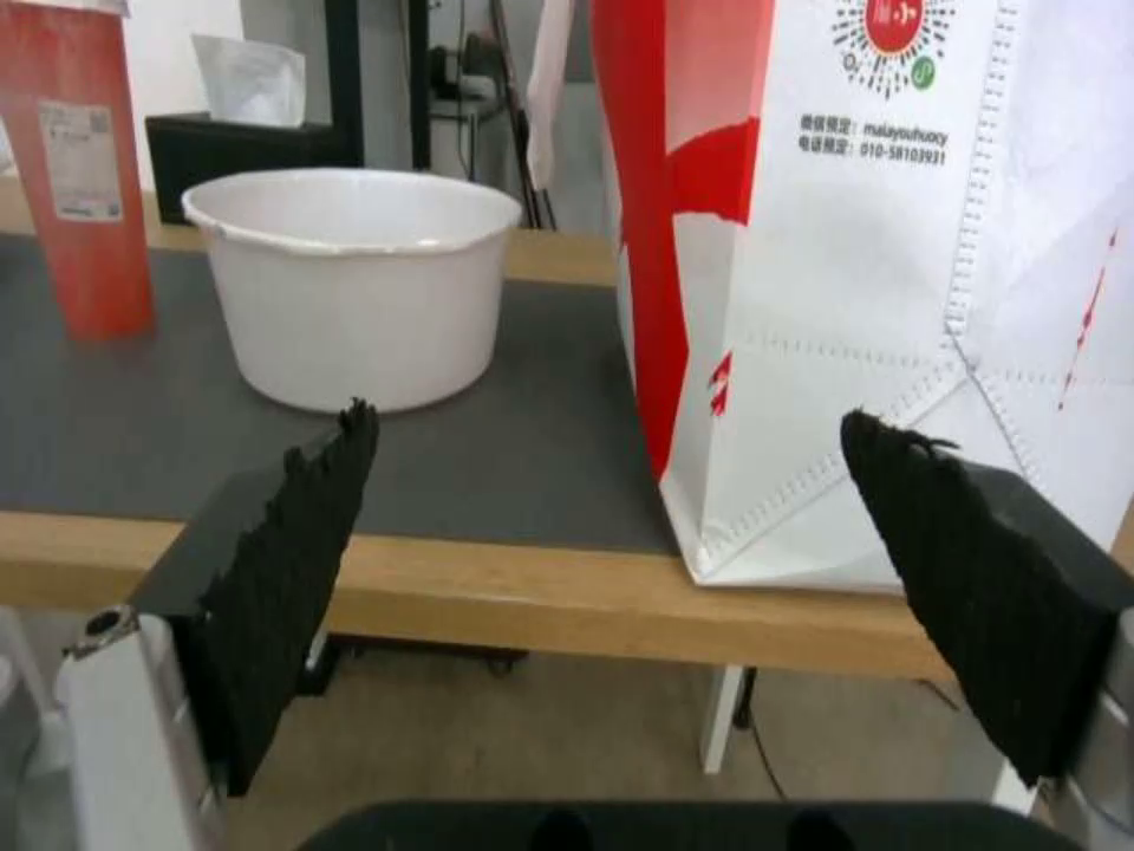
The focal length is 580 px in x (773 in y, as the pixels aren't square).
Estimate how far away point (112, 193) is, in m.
0.414
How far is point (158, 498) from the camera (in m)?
0.305
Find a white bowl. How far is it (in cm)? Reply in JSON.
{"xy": [360, 275], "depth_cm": 33.8}
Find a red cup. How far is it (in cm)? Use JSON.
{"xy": [65, 86], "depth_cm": 37.9}
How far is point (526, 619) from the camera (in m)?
0.285
